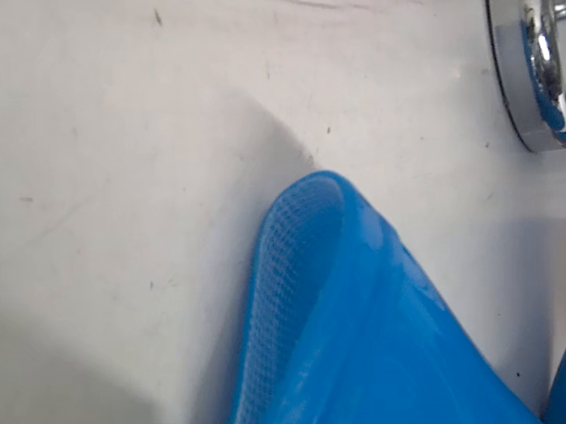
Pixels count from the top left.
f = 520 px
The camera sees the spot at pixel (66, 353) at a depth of 7.9 cm.
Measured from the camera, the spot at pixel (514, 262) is 29.5 cm away.
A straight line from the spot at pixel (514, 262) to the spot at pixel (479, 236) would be 5.3 cm long.
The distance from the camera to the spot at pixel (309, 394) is 11.0 cm.
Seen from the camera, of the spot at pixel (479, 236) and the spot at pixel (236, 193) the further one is the spot at pixel (479, 236).
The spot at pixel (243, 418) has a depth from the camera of 10.2 cm.
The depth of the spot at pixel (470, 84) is 24.9 cm.
